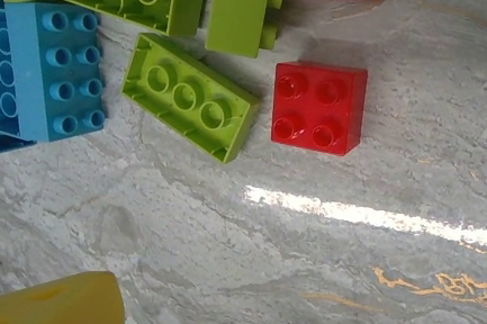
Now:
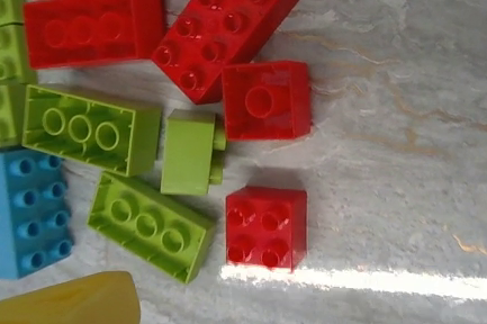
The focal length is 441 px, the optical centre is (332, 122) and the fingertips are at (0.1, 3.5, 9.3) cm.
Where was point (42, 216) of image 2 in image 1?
[75, 80]
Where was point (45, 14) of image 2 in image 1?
out of view
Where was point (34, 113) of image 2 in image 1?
out of view
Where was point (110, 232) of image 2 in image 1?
[146, 103]
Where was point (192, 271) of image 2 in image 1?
[231, 152]
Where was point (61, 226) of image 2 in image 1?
[94, 95]
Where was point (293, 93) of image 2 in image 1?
out of view
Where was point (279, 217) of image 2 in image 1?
[335, 90]
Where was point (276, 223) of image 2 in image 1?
[331, 96]
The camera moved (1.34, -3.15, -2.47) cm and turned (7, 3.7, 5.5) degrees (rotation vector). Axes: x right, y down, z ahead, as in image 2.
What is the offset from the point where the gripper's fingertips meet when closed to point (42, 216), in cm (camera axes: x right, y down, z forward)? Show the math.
Same point in image 1: (75, 80)
Lens distortion: small
Corrected for the turn = (75, 80) rotated by (-7, -3.7, -5.5) degrees = (35, 161)
Disparity in y = 161 - 216 = -55 px
Pixels from centre = 161 - 122 = 39 px
Depth = (focal length * move down - pixels from centre * move ahead) / disparity = (441 * (-3.15) - 39 * (-2.47)) / (-55) = (-1389.15 - (-96.33)) / (-55) = -1292.82 / (-55) = 23.5 cm
Right of the camera ~ -15.7 cm
Down from the camera ~ 5.1 cm
Offset = (right, down, depth) - fingertips = (-15.7, 5.1, 23.5) - (0.1, 3.5, 9.3) = (-15.8, 1.6, 14.2) cm
Would closing now pinch that exact spot? no
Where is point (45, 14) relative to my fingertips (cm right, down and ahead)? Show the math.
Same point in image 1: out of view, so can't triangulate
Depth by eye ~ 20.7 cm
Right of the camera = (x - centre x) * depth / focal length = (45 - 332) * 20.7 / 441 = -13.5 cm
Down from the camera = (y - centre y) * depth / focal length = (14 - 122) * 20.7 / 441 = -5.1 cm
Offset = (right, down, depth) - fingertips = (-13.5, -5.1, 20.7) - (0.1, 3.5, 9.3) = (-13.6, -8.6, 11.4) cm
Would closing now pinch that exact spot? no
